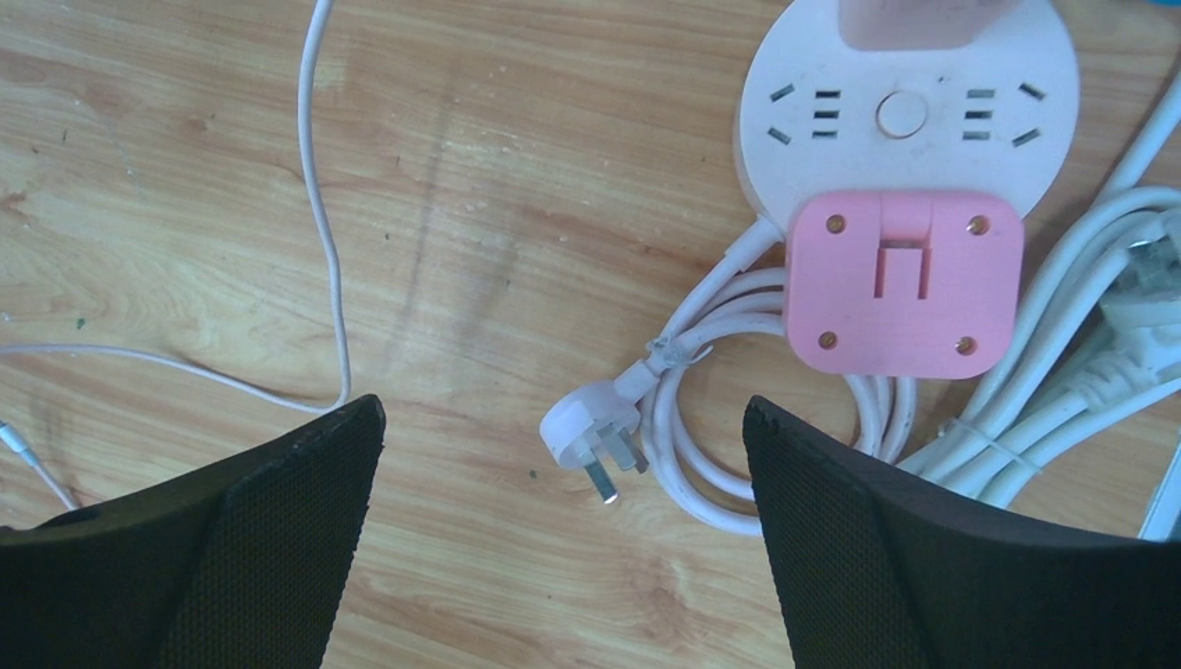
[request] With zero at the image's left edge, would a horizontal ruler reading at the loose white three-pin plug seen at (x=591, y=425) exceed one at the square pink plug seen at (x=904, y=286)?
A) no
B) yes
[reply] A) no
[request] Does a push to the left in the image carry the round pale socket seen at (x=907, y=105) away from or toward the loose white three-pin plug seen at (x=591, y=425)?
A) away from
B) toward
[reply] B) toward
